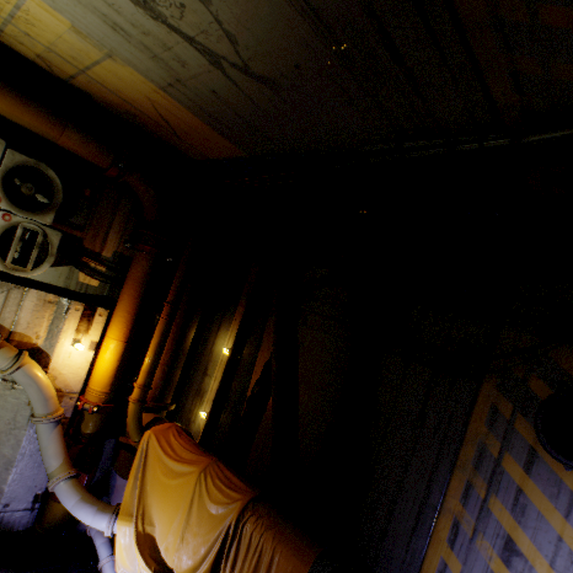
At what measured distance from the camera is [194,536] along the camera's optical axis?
17.4 feet

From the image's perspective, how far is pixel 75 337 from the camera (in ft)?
22.0

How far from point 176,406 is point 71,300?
10.9 ft

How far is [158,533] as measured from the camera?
18.7 ft

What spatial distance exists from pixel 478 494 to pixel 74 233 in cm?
718

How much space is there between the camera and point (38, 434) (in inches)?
244

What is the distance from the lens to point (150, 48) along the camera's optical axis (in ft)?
14.8

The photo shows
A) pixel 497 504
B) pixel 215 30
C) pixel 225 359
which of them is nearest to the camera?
pixel 215 30

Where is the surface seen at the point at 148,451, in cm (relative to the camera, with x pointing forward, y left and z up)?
(633, 229, -277)

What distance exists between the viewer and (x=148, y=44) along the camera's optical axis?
4.47m

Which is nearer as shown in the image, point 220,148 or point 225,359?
point 220,148

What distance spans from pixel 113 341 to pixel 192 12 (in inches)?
205

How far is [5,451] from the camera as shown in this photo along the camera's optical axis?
629 cm

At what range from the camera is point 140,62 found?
4.87 meters

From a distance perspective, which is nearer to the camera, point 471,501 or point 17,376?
point 471,501

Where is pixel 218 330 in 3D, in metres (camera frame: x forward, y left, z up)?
(8.39, 1.46, -0.98)

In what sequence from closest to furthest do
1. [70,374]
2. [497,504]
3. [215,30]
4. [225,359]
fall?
1. [215,30]
2. [497,504]
3. [70,374]
4. [225,359]

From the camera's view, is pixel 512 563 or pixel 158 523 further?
pixel 158 523

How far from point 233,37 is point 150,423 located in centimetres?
605

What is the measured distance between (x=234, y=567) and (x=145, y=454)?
2.37 meters

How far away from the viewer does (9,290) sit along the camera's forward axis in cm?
606

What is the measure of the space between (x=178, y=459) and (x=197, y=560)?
1435 millimetres

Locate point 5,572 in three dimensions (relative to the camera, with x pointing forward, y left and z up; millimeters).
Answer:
(5533, 4160, -4252)
